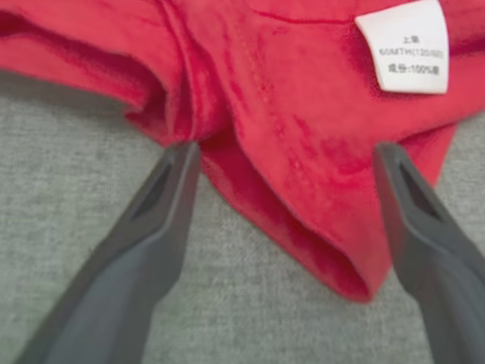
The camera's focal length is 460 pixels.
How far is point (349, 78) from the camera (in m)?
0.134
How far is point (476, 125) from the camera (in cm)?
14.7
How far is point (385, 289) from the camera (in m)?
0.112
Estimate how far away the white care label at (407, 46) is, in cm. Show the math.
Physical size ≈ 2.8 cm
Endpoints: (396, 5), (420, 93)
Size in pixels = sqrt((420 - 396)^2 + (93 - 5)^2) = 91 px
Distance from the camera = focal length * physical size / size in pixels = 460 * 2.8 / 91 = 14.2 cm
